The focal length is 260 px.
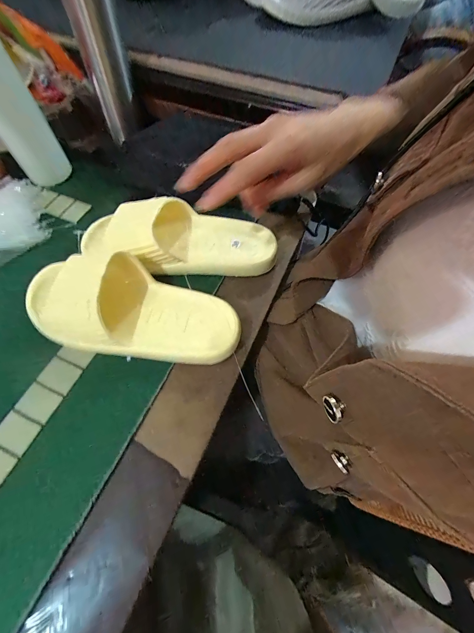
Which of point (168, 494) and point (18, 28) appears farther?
point (18, 28)

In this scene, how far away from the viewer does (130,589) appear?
198 millimetres

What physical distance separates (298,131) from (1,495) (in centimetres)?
39.9

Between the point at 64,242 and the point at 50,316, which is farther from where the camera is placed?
the point at 64,242

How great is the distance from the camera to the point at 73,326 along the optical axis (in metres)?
0.283

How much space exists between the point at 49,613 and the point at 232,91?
58.9 cm

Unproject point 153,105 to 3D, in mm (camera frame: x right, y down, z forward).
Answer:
(-130, -328, 417)

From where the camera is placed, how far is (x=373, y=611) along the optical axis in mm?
730

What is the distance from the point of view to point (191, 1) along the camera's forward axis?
0.499 m

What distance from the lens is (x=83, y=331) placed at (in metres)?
0.282

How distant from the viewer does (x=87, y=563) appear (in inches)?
8.18

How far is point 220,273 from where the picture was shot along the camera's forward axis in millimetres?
338

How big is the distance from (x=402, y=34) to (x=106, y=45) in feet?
1.596

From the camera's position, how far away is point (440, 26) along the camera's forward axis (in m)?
0.918

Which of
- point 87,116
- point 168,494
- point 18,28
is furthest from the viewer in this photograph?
point 87,116

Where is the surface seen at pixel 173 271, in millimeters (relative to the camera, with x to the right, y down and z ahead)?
(-80, -56, 332)

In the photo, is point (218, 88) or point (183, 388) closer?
point (183, 388)

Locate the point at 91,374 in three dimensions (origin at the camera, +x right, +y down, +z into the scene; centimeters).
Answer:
(-15.7, 6.3, 28.1)

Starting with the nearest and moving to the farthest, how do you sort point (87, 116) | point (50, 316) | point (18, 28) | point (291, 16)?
point (50, 316) → point (18, 28) → point (291, 16) → point (87, 116)

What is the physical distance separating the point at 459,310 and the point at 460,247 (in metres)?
0.040

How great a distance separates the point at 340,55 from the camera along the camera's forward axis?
17.42 inches

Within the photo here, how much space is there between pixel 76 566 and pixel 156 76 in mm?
588

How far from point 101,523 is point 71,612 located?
0.055m
